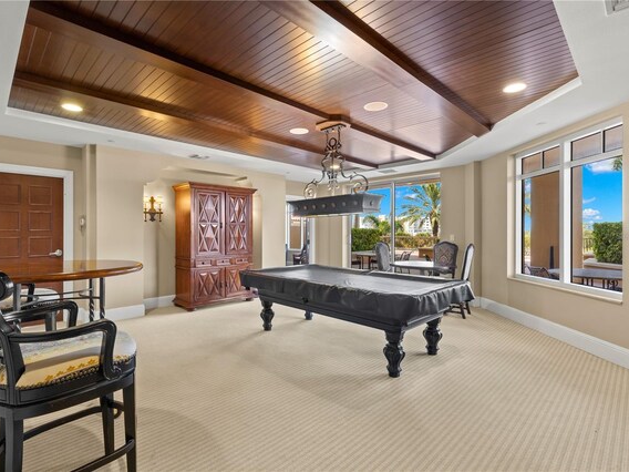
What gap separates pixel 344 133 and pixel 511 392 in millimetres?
3318

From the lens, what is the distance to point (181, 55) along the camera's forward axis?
2629 millimetres

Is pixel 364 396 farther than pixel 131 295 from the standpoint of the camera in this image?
No

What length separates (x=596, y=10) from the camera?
202 centimetres

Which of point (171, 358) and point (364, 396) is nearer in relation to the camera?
point (364, 396)

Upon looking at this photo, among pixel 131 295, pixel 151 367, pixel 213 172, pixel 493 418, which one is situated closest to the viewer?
pixel 493 418

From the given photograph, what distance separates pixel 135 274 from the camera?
5.32m

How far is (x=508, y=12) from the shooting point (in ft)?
7.09

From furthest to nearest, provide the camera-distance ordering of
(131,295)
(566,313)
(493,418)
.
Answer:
1. (131,295)
2. (566,313)
3. (493,418)

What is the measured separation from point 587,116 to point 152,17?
4.33m

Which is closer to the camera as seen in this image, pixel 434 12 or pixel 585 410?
pixel 434 12

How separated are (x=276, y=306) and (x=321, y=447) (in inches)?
151

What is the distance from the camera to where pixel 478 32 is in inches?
93.4

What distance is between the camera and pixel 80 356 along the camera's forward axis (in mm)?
1679

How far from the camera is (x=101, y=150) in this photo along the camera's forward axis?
194 inches

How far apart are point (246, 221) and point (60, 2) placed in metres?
4.64

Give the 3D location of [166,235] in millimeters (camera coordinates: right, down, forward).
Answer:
(-2585, -9, 6108)

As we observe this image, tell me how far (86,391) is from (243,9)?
221 cm

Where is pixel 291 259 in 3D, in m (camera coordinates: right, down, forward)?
(-0.64, 0.66, 9.83)

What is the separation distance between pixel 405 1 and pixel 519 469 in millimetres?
2682

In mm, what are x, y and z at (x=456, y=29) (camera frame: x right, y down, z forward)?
(911, -1328, 2324)

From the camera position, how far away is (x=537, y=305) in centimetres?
486

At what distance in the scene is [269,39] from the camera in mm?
2394
